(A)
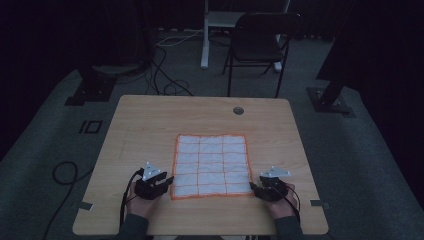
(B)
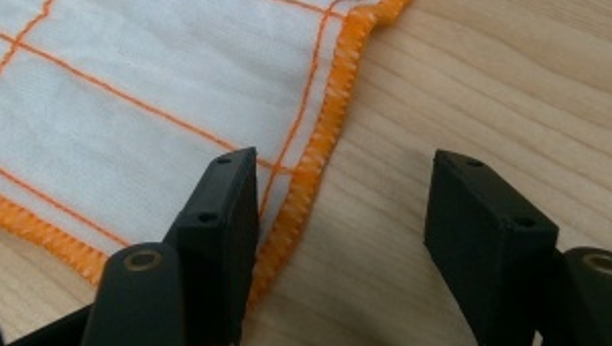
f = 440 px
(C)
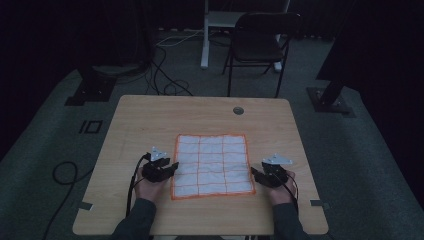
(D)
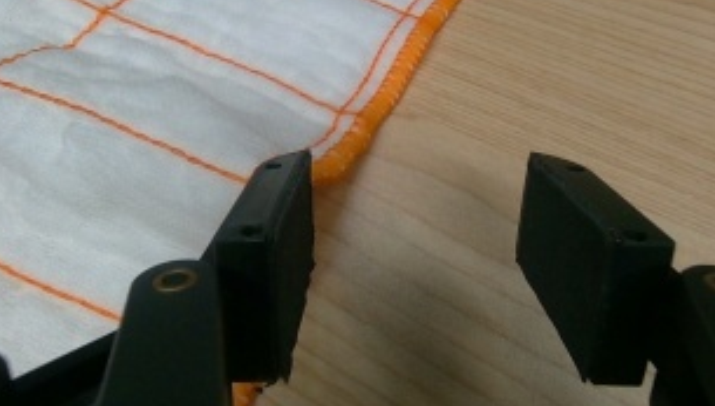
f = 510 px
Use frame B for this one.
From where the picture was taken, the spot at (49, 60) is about 0.133 m away.
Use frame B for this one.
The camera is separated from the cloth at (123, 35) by 0.137 m.
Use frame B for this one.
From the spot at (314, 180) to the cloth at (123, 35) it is 0.077 m.
